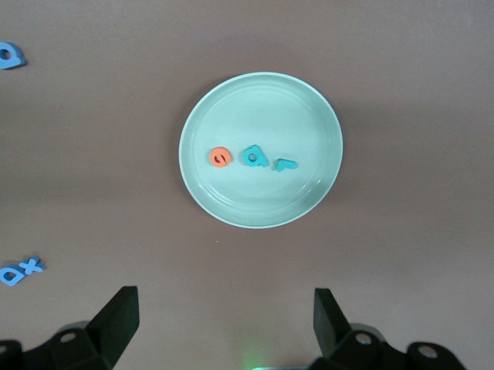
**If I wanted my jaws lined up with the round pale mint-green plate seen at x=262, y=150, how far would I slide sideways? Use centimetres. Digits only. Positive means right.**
+3

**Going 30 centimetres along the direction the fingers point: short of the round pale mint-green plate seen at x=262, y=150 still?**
No

